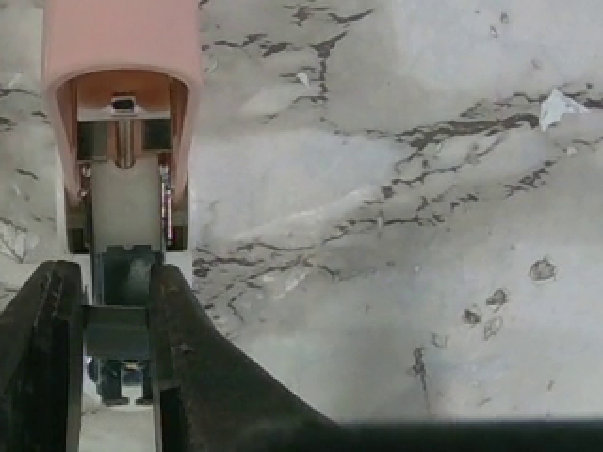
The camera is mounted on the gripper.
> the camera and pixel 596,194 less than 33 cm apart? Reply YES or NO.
YES
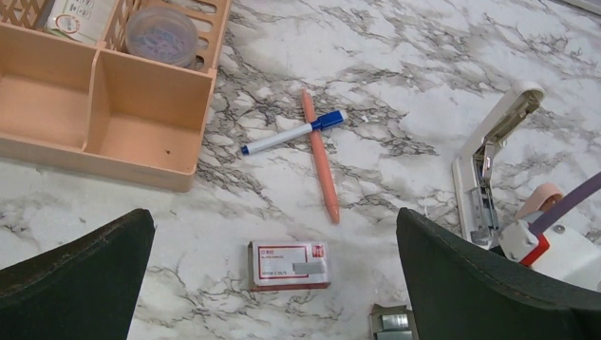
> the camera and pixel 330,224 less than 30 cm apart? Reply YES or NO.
NO
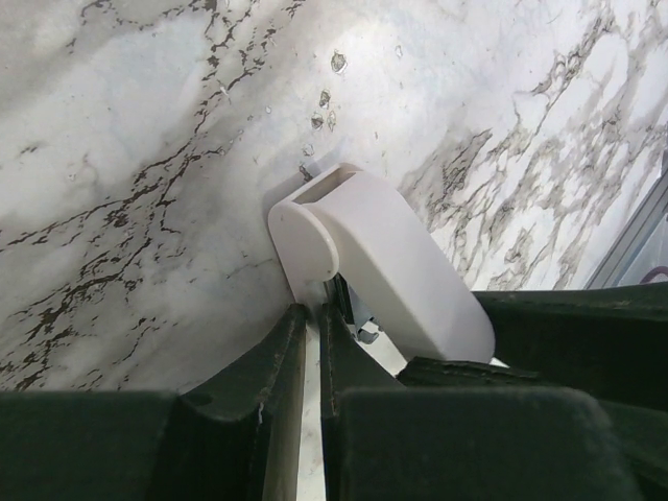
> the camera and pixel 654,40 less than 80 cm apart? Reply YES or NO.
YES
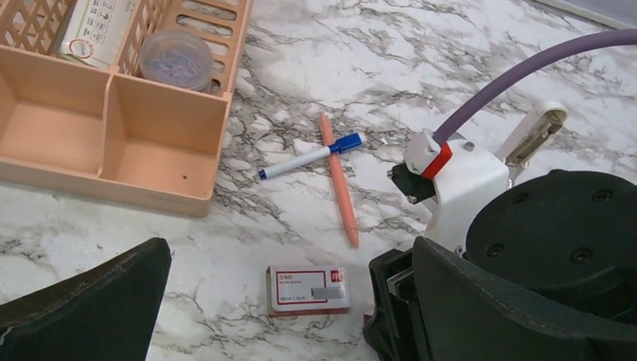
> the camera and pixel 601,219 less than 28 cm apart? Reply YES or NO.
YES
